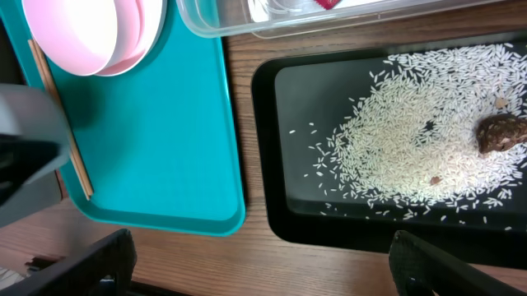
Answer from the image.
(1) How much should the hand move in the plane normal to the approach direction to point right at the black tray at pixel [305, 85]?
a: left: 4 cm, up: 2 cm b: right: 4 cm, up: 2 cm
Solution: b
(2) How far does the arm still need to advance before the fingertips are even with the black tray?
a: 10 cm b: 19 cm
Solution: b
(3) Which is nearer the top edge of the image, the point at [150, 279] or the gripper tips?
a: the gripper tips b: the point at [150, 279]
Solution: a
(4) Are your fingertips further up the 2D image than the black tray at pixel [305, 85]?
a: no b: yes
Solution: a
